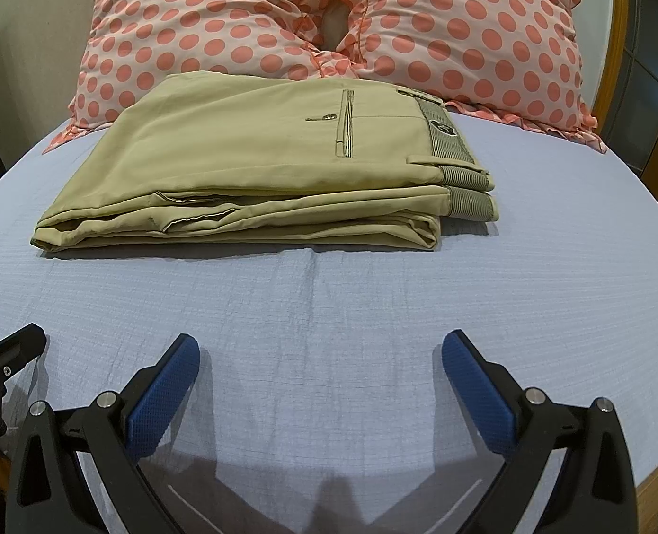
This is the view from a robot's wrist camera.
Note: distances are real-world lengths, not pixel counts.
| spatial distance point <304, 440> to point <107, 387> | 91 mm. |
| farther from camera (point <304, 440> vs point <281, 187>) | Point <281, 187>. |
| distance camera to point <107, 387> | 96 mm. |
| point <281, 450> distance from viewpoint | 89 mm. |
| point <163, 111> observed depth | 226 mm. |
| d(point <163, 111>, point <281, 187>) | 199 mm. |
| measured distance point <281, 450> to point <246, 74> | 393 mm. |
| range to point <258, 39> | 295 mm. |
